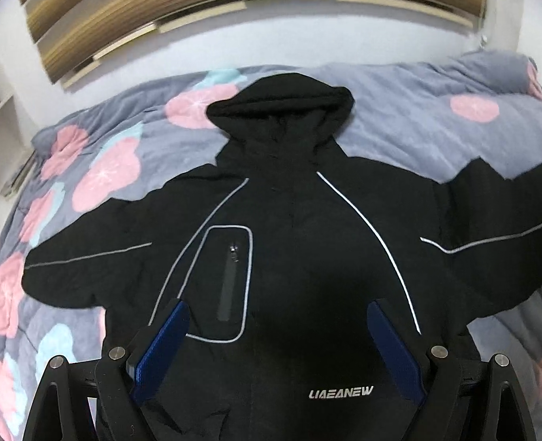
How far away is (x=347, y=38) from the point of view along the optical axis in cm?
50.2

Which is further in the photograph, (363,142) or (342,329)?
(363,142)

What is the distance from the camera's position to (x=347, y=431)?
168 millimetres

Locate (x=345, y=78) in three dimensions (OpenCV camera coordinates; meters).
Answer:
(0.173, -0.346, 0.498)

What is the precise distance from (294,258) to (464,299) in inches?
8.84

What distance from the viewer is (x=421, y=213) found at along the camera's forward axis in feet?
0.959

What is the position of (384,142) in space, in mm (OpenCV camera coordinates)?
(204, -145, 393)

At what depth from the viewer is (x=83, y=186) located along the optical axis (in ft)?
1.574

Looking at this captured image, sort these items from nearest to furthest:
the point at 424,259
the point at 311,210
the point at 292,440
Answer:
the point at 292,440 → the point at 424,259 → the point at 311,210

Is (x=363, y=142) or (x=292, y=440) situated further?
(x=363, y=142)

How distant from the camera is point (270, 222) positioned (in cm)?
33.3

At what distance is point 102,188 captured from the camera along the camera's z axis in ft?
1.484

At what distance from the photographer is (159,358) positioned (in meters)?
0.074

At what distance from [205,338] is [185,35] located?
0.706 meters

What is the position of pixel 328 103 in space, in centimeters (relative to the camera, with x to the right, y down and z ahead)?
(10.2, -21.6, 40.2)

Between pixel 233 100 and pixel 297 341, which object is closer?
pixel 297 341

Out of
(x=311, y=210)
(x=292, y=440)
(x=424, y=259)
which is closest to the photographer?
(x=292, y=440)

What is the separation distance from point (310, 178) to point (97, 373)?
0.351 m

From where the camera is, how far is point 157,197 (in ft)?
1.296

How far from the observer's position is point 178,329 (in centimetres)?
9.4

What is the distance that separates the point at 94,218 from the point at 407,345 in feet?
1.709

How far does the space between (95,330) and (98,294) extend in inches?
2.32

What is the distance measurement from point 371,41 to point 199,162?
564 mm
